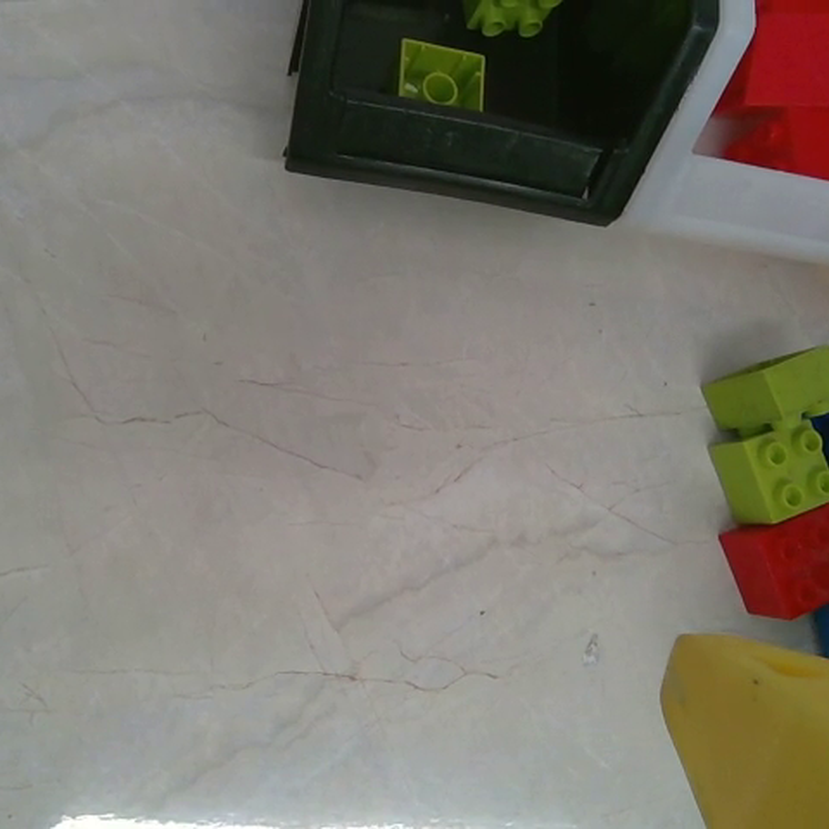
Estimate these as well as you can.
Pick left or right: where is the gripper relative to the black bin at (582, 95) in the picture?
[A] right
[B] left
[B]

Pick up or down. In the frame, which way is the green lego at (774, 475) from the black bin at (582, 95)?
[A] up
[B] down
[B]

Horizontally, is the gripper on the left of the red lego at (795, 565)?
[A] Yes
[B] No
[A]

Centring the green lego at (774, 475) horizontally in the frame: does it need to travel right or left?
[A] right
[B] left
[B]

